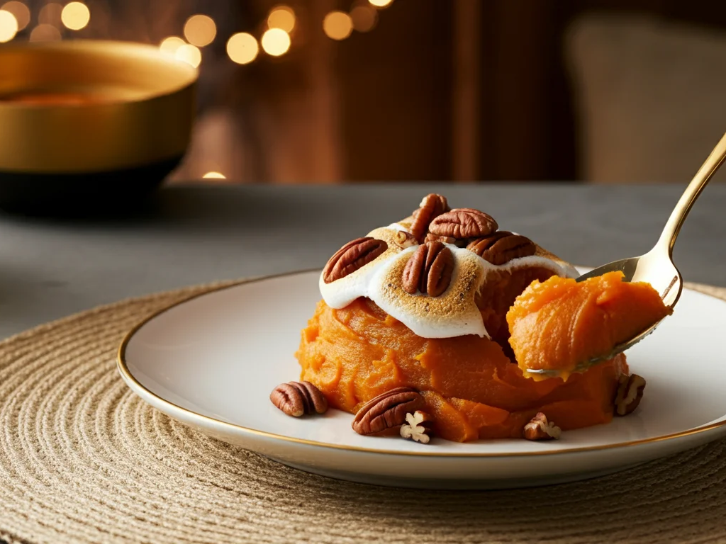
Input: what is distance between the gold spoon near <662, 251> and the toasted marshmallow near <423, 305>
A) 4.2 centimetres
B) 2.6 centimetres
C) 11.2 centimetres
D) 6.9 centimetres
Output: C)
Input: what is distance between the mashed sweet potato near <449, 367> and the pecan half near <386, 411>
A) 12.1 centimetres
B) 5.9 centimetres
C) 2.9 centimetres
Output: C)
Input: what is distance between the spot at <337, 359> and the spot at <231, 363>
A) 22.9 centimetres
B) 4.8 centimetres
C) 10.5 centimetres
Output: B)
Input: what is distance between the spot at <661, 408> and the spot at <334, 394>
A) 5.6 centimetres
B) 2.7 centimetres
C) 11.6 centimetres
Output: C)
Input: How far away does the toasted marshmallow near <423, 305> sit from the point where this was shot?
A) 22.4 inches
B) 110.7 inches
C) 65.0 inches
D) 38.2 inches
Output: A)
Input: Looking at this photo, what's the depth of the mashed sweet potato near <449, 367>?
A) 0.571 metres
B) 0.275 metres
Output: A)
